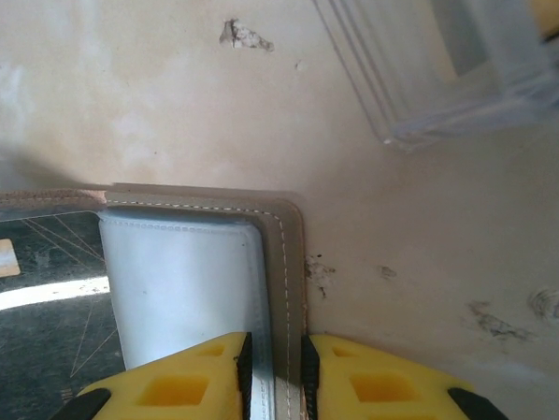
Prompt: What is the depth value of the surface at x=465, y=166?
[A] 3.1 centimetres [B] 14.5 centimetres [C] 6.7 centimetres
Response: C

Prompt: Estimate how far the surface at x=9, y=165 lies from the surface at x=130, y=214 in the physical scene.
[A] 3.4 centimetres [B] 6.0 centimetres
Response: B

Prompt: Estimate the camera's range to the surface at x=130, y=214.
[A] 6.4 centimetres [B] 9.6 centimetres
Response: B

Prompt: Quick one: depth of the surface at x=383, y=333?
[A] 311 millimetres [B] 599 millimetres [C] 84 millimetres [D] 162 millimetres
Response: C

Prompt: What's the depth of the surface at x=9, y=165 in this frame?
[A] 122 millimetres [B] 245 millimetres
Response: A

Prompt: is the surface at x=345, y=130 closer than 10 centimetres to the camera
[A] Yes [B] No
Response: A

